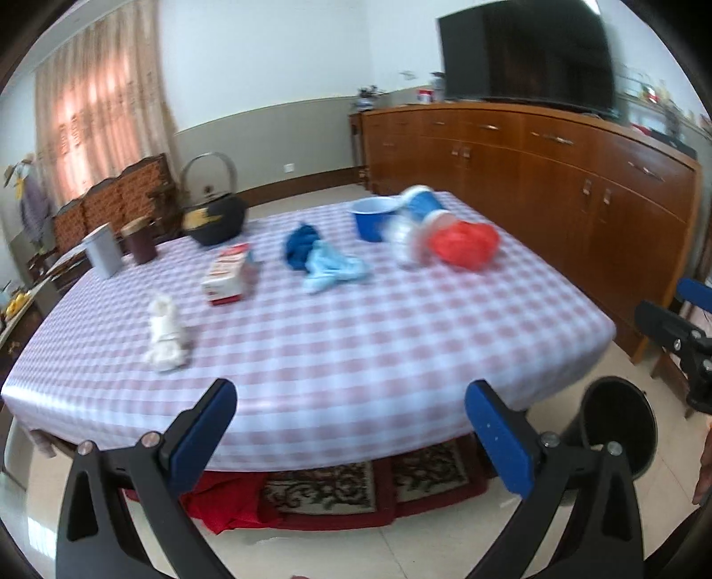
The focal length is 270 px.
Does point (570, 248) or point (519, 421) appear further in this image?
point (570, 248)

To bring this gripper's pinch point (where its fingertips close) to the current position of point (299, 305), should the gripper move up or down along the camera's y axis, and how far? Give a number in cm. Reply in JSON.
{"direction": "up", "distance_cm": 3.3}

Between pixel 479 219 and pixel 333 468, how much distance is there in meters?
0.545

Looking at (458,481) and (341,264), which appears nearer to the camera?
(341,264)

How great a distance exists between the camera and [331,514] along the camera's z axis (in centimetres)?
37.9

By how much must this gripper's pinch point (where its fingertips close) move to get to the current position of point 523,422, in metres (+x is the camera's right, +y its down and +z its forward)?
(0.058, 0.005, -0.060)

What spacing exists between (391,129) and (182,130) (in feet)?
6.226

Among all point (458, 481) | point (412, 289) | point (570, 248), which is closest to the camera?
point (412, 289)

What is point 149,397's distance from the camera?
205 mm

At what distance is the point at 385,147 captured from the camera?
1824mm

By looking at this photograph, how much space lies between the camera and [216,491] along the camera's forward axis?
0.382 meters

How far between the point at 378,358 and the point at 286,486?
0.393 meters

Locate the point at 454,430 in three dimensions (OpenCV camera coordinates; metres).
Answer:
(0.097, 0.117, 0.217)

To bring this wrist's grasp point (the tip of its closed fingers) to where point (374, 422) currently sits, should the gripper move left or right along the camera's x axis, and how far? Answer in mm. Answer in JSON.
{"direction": "right", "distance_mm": 20}

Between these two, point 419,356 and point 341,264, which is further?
point 341,264

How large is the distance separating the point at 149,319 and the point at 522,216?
4.281 ft

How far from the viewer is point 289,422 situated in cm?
19.2

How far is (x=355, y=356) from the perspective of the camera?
0.231 meters

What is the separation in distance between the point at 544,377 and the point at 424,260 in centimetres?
20.4

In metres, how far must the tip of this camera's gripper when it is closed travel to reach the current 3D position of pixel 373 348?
0.108

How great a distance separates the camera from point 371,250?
38.9 cm

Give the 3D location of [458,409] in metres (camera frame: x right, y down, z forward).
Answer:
(0.090, 0.086, 0.197)

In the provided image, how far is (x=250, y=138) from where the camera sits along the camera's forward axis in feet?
6.922

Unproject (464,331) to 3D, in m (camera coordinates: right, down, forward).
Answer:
(0.107, 0.026, 0.234)

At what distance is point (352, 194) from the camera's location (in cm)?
234.9

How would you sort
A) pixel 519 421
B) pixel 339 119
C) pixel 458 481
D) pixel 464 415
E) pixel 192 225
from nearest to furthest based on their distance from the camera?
pixel 519 421
pixel 464 415
pixel 458 481
pixel 192 225
pixel 339 119

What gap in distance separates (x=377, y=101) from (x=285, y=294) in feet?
8.673
